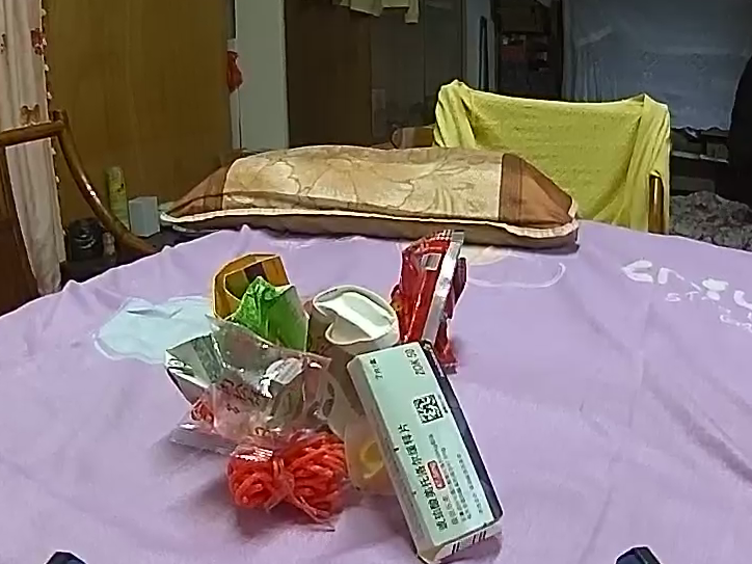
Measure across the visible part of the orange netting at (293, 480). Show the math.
Physical size ≈ 6.5 cm
Edge pixels: (230, 493), (348, 470)
Apparent size = √((348 − 230)² + (493 − 470)²) = 120 px
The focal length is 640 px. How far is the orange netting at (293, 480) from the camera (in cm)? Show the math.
Distance = focal length × physical size / apparent size = 640 × 6.5 / 120 = 34.7 cm
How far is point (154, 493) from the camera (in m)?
0.36
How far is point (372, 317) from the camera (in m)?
0.37
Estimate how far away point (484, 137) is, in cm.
147.6
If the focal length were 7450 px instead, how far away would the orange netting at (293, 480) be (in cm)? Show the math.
Distance = focal length × physical size / apparent size = 7450 × 6.5 / 120 = 403.5 cm
